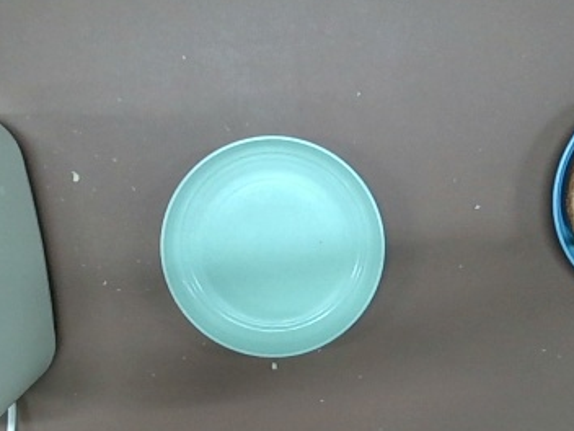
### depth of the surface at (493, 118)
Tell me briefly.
About 57.5 cm from the camera.

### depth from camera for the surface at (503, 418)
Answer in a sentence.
It's roughly 60.9 cm from the lens.

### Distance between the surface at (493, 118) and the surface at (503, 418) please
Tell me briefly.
28.9 cm

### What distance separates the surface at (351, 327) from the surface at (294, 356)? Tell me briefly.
~6.2 cm

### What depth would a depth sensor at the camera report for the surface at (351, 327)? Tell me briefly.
59.7 cm, roughly.

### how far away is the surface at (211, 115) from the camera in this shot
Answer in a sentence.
The depth is 57.2 cm.

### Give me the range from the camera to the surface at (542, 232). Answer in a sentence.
That's 58.7 cm.

